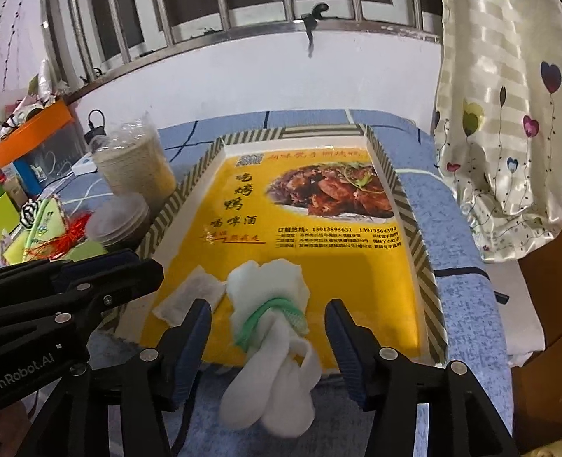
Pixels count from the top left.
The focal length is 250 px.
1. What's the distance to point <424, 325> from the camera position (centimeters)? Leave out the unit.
13.7
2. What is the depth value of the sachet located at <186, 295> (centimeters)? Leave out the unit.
18.5
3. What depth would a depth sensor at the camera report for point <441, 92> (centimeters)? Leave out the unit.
42.5
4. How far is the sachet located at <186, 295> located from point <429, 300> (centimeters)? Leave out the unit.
17.7
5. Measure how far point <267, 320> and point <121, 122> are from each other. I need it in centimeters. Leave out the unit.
70.5
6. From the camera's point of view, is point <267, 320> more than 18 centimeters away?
No
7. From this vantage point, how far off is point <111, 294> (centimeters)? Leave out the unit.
9.6
